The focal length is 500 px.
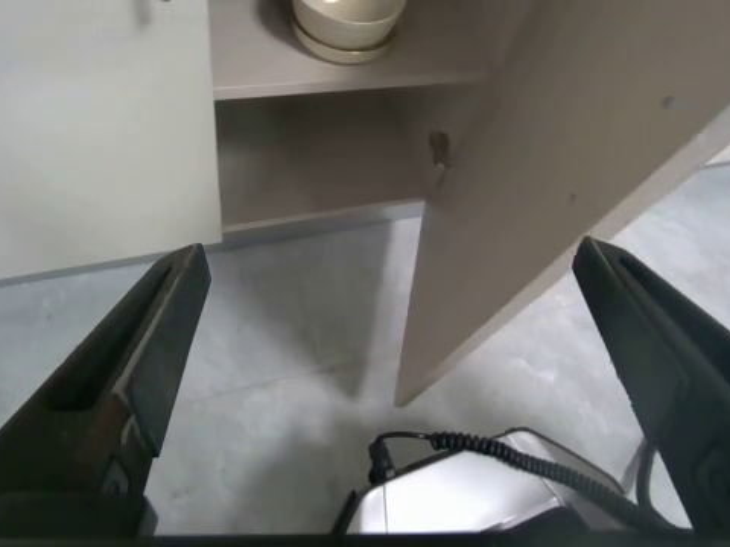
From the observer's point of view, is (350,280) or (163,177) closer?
(163,177)

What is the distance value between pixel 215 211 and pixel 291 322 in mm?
246

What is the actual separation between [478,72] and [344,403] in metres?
0.545

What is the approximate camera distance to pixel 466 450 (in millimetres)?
605

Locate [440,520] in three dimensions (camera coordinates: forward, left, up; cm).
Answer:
(56.0, -8.5, -28.2)

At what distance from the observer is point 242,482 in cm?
73.3

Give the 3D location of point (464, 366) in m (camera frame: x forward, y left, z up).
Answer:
(0.900, -0.178, -0.170)

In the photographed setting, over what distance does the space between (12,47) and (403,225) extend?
2.343ft

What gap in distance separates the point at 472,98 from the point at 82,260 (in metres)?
0.628

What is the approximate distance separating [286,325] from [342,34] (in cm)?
47.9

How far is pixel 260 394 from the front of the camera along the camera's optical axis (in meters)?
0.797

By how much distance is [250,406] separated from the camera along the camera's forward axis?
2.576 ft

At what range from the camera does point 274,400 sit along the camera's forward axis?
79.8cm

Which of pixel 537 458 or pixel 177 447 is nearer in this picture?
pixel 537 458

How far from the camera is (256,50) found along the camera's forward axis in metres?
0.583

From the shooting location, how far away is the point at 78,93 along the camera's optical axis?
47.1 centimetres

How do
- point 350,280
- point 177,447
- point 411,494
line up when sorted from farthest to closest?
point 350,280, point 177,447, point 411,494

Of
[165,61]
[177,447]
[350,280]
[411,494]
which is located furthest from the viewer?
[350,280]

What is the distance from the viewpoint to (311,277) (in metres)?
0.908

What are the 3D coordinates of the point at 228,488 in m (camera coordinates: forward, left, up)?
(0.724, 0.204, -0.320)

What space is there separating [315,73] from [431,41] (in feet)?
0.647

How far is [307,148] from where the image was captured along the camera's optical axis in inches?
34.75

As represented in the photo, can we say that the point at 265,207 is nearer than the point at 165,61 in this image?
No
